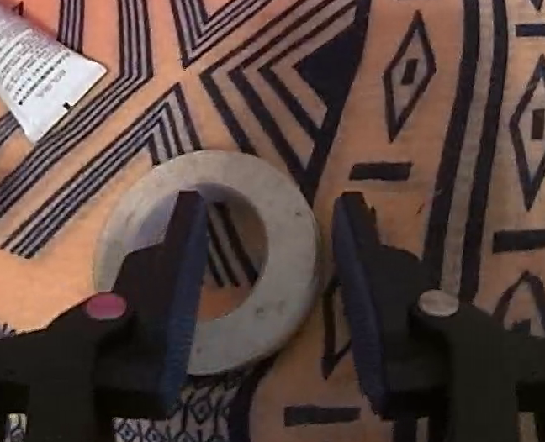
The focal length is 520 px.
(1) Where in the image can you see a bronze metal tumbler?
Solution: No bronze metal tumbler in view, so I can't say.
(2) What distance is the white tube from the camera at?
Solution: Depth: 17.0 cm.
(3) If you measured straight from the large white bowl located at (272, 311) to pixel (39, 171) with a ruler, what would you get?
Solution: I don't see any large white bowl in this image.
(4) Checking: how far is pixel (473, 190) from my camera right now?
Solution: Looks like 12.6 cm.
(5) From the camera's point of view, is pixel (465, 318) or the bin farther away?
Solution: I don't see the bin anywhere in the frame.
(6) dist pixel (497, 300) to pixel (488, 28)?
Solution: Estimated: 8.6 cm.
